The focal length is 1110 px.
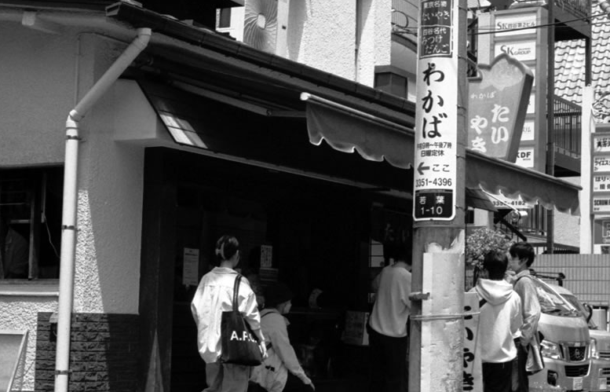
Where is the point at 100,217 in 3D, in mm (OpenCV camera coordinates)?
(-1836, 191, 10055)

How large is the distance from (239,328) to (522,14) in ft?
49.6

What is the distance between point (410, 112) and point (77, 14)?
4982mm

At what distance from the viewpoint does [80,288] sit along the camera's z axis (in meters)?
9.91

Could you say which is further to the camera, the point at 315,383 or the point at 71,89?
the point at 315,383

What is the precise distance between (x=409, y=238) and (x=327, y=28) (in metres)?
4.02

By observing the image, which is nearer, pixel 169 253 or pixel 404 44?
pixel 169 253

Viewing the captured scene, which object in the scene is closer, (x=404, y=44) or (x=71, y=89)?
(x=71, y=89)

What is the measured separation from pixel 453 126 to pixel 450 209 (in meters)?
0.67

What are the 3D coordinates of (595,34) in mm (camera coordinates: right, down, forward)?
(8791, -4878, 33163)

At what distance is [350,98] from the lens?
11640 mm

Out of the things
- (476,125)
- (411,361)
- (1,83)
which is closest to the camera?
(411,361)

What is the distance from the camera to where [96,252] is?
1002 centimetres

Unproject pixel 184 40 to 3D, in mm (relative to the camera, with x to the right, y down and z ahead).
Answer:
(-1036, -1335, 9602)

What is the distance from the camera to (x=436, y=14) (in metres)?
9.02

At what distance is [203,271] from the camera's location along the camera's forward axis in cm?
1181

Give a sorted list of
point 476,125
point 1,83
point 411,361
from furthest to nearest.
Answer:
point 476,125 → point 1,83 → point 411,361

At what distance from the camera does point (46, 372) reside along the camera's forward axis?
9904mm

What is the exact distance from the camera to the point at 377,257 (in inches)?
555

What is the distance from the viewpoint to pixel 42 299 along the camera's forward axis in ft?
33.0

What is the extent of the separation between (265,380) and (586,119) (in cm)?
1789

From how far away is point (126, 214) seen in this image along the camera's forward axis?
1033cm

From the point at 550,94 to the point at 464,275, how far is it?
15232 millimetres
